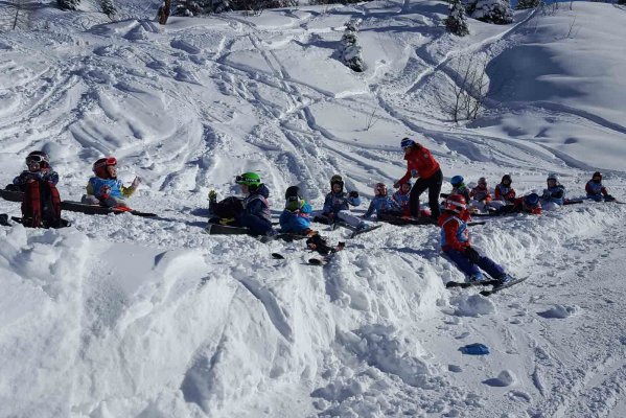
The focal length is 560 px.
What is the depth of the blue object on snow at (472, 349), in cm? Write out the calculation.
Edges: (459, 349), (488, 349)
True size ≈ 25.4 cm
Apparent size = 488 - 459 = 29 px
Depth = focal length * true size / apparent size = 560 * 25.4 / 29 = 490.5 cm
